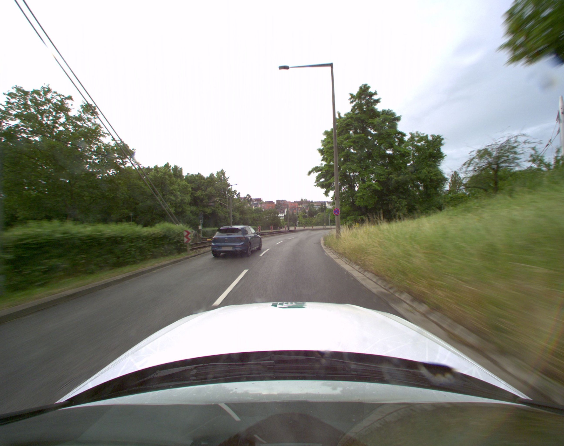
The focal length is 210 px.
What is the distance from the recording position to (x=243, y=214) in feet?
200

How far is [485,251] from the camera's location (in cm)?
398

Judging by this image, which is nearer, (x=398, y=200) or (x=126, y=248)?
(x=126, y=248)

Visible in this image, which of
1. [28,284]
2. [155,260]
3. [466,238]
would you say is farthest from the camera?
[155,260]

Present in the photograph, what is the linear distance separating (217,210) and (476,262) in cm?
4637

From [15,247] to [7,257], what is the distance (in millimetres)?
690

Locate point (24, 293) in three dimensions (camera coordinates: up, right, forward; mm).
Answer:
(-1450, -5353, 4313)

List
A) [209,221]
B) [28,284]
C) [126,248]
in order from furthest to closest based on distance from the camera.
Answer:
[209,221] → [126,248] → [28,284]

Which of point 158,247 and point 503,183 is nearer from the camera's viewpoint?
point 158,247

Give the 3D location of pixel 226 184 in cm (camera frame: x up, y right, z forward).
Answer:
(904, -1445, 5126)

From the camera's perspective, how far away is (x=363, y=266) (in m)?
6.08

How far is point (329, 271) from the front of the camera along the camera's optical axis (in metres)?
6.53

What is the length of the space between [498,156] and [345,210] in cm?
1433

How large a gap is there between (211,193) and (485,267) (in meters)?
45.7

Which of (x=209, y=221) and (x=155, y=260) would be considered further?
(x=209, y=221)

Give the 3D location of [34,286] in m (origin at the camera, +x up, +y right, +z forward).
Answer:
(-1.56, -6.10, 5.12)

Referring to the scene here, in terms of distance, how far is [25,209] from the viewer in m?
26.1

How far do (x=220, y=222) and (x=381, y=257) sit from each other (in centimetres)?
4668

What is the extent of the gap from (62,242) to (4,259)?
1189mm

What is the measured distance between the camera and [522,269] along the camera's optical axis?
3.19m

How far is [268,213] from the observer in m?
67.2

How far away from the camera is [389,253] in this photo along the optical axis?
4.95m

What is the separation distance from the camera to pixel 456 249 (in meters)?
4.35
